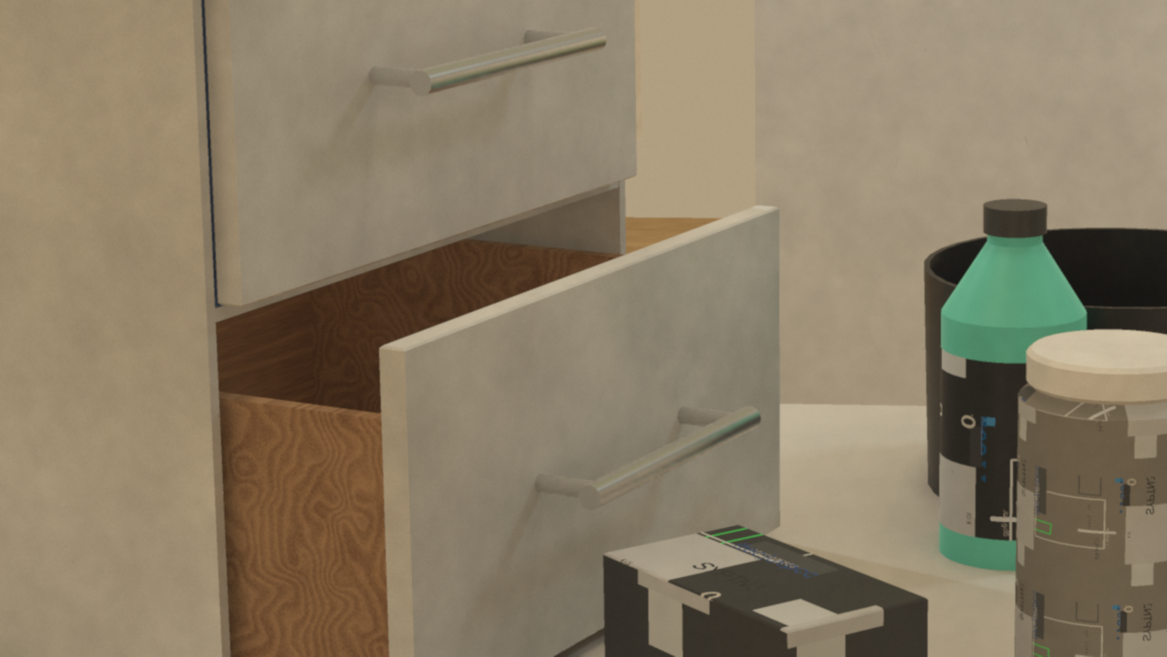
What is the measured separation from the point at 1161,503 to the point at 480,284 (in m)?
0.448

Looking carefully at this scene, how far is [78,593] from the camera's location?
1.314 meters

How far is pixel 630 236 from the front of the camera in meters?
5.856

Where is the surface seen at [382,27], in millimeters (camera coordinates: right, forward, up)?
(-85, 1316, 127)

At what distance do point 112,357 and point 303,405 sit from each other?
0.286ft

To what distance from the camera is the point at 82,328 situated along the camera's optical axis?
1283mm

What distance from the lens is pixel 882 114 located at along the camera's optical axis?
2.827 meters

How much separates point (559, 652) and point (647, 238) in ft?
14.759

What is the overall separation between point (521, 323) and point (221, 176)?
14.1 cm

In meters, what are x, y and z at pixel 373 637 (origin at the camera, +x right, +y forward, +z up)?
(-0.085, 1.252, -0.125)

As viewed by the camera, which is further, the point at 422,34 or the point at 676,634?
the point at 422,34

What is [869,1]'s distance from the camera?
280.5 cm

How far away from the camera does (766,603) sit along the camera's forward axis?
1.220 meters

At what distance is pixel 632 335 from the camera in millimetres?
1372

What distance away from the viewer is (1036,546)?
1256mm

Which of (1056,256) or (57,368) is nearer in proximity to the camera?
(57,368)

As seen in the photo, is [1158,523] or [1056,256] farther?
[1056,256]

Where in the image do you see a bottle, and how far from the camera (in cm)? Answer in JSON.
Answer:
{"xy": [991, 378], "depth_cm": 145.2}
